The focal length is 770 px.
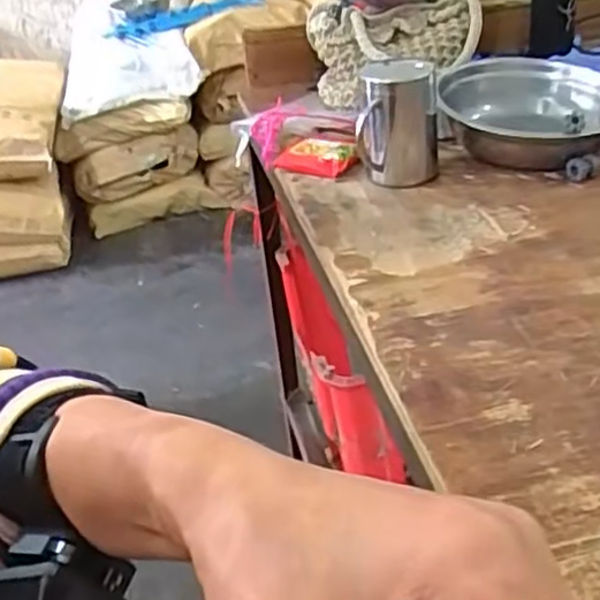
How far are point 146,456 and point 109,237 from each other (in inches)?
105.33

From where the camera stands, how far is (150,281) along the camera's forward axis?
102.23 inches

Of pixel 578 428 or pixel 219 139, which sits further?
pixel 219 139

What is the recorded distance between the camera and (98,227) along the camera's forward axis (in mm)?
2859

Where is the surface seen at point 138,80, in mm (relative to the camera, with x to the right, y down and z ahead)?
(-568, -783, 2731)

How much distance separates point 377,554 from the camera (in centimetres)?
17.6

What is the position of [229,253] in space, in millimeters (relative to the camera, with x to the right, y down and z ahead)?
(-233, -159, 2597)

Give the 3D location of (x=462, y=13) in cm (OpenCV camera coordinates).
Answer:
(22.8, -40.3, 105.2)

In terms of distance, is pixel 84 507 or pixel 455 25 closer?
pixel 84 507

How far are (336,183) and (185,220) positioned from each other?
6.846 ft

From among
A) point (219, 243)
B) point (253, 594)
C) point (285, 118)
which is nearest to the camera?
point (253, 594)

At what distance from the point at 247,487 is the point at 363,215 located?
0.600m

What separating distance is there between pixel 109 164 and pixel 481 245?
90.78 inches

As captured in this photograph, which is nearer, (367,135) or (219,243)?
(367,135)

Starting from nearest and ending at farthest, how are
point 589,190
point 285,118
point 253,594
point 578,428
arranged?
point 253,594
point 578,428
point 589,190
point 285,118

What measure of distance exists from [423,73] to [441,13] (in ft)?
1.026

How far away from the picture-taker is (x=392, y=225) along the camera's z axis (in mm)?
760

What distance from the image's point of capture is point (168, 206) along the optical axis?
112.75 inches

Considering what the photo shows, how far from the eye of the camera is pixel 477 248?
70.1 centimetres

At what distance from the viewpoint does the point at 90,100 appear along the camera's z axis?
2658 mm

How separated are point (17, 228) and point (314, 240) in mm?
1950

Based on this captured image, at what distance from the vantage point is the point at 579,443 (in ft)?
1.548

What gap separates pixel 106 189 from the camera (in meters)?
2.840
